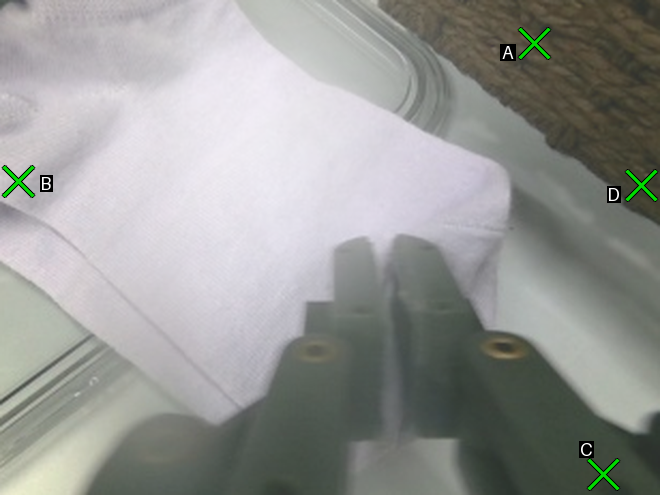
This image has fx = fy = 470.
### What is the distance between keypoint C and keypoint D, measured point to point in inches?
3.9 inches.

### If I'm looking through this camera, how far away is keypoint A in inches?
4.8 inches.

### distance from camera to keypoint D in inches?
4.6 inches.

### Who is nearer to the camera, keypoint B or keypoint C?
Keypoint C.

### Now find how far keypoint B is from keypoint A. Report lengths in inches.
5.3 inches.

